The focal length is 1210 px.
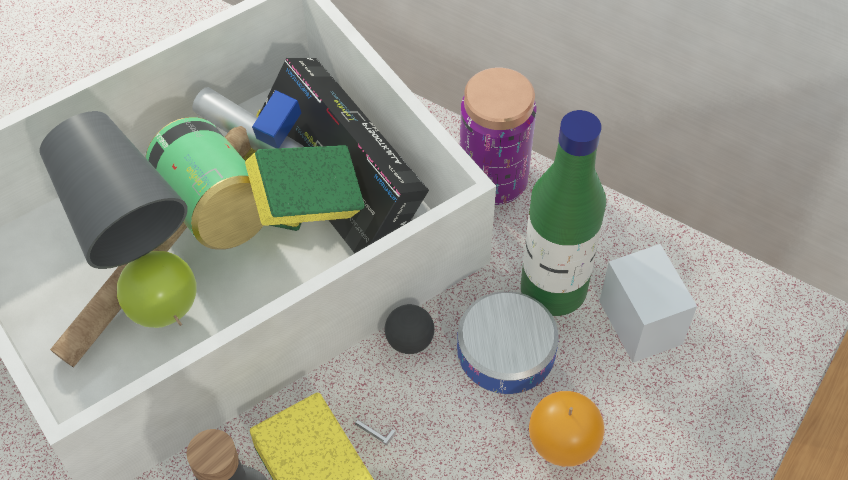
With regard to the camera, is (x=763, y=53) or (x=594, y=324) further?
(x=763, y=53)

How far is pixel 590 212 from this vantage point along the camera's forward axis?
943 mm

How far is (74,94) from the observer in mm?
1049

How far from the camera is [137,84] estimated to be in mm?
1086

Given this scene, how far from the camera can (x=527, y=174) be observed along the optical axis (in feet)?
3.654

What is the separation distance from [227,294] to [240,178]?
0.401 ft

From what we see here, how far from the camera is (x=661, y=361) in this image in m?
1.039

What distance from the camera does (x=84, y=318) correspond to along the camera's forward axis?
1.026 meters

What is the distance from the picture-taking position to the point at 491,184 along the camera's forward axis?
0.994 m

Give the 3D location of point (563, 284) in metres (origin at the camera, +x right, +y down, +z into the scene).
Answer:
(0.118, 0.038, 1.018)

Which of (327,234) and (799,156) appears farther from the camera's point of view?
(799,156)

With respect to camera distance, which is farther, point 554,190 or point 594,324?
point 594,324

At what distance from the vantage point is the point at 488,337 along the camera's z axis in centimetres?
101.3

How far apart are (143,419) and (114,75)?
0.319 meters

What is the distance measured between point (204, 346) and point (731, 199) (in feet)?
2.714

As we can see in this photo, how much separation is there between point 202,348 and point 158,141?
23.1cm

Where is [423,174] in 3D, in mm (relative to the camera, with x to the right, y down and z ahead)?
(0, -59, 1092)
